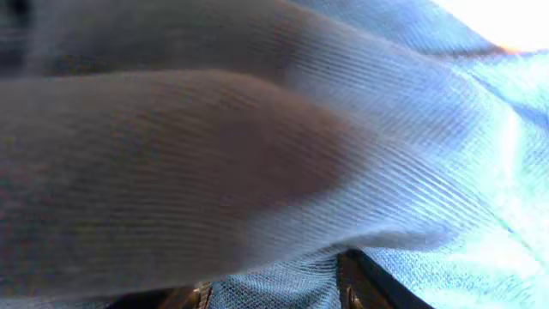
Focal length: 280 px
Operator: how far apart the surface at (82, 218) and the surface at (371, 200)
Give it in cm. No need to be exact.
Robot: 8 cm
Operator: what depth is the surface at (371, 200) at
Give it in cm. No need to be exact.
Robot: 9 cm
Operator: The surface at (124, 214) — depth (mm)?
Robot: 67 mm
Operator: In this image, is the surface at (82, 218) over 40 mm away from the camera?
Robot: Yes
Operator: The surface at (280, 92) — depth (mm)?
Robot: 84 mm
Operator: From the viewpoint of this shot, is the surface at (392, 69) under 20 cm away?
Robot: Yes
